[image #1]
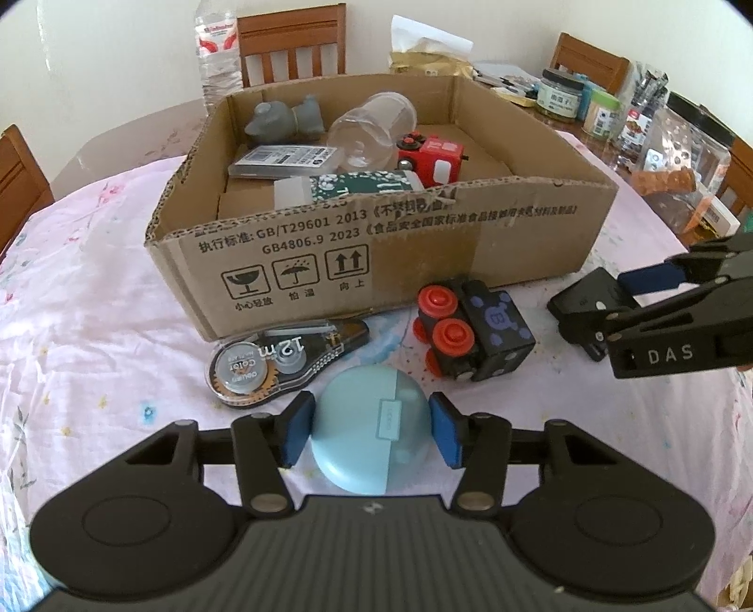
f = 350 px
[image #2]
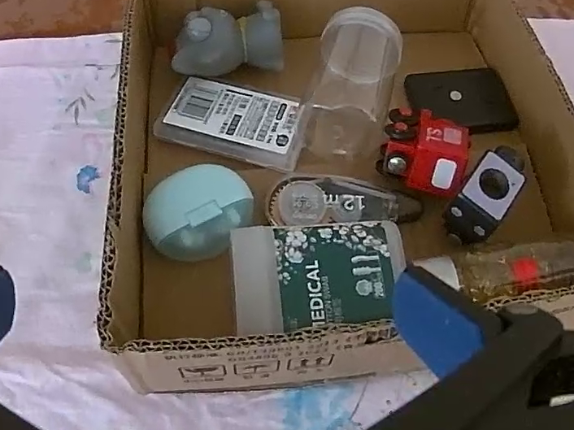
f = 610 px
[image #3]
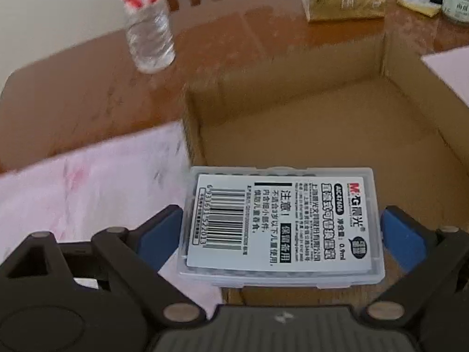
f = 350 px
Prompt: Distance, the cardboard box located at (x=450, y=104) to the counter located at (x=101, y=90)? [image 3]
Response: 460 mm

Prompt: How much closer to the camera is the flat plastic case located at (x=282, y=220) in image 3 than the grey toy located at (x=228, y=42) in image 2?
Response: 230 mm

